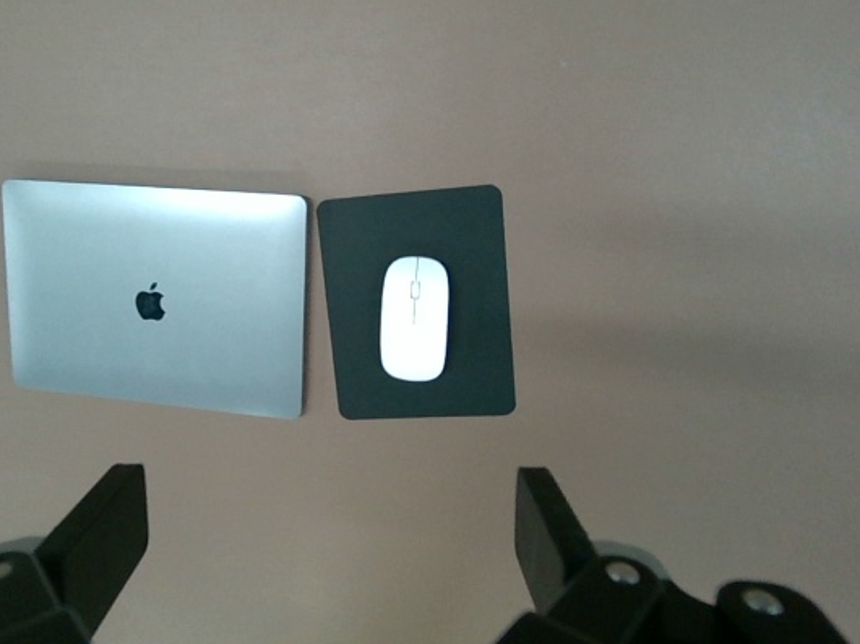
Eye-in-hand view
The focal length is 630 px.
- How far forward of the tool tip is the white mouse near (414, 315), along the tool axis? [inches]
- 15.1 inches
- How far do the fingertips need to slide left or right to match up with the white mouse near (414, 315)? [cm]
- 4.8 centimetres right
